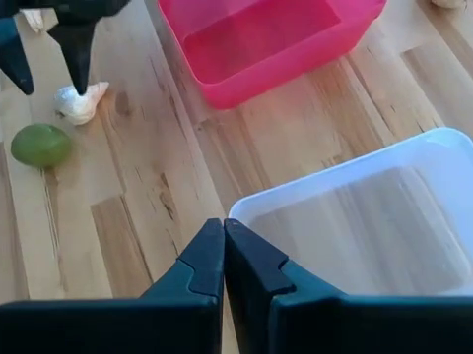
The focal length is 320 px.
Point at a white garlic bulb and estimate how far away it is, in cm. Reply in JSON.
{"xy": [76, 106], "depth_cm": 33.4}
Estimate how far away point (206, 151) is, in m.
0.333
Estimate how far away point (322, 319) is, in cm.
4.2
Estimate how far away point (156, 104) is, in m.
0.358
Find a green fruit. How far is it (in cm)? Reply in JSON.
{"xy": [40, 143], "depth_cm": 32.8}
